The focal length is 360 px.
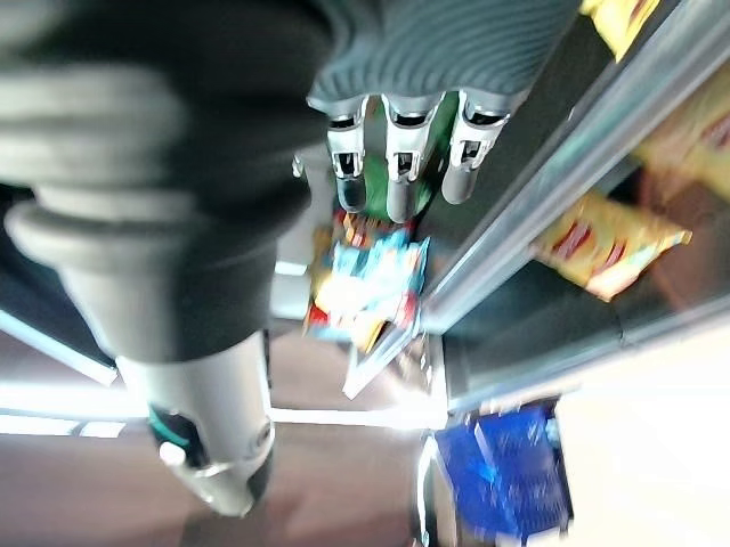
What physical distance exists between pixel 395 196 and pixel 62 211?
6.34 inches

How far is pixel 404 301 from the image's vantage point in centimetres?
61.8

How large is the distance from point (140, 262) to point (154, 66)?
34 millimetres

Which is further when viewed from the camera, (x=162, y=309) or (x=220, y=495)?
(x=220, y=495)

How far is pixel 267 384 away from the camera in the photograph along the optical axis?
12.4cm

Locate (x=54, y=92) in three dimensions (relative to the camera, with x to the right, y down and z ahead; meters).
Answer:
(-0.040, -0.027, 0.049)

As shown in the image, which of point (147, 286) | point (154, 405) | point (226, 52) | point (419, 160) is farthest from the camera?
point (419, 160)

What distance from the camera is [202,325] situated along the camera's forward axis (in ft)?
0.305

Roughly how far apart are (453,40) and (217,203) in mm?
58

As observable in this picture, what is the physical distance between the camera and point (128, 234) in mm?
64

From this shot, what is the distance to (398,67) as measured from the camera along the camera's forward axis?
7.9 centimetres

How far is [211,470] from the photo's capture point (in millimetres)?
124

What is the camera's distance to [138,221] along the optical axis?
0.208ft

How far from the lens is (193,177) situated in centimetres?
6.0

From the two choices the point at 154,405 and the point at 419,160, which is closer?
the point at 154,405

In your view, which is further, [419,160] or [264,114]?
[419,160]

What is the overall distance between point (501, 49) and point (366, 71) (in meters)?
0.030

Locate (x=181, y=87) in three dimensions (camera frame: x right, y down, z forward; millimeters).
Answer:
(-23, -29, 51)

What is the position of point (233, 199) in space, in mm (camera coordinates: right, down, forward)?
(-21, -17, 67)

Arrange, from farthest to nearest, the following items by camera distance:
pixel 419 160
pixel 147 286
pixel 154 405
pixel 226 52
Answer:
pixel 419 160 → pixel 154 405 → pixel 147 286 → pixel 226 52

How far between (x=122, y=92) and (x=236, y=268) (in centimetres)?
4.2

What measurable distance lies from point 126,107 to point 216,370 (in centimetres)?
6.4

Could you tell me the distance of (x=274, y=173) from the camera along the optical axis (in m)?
0.071
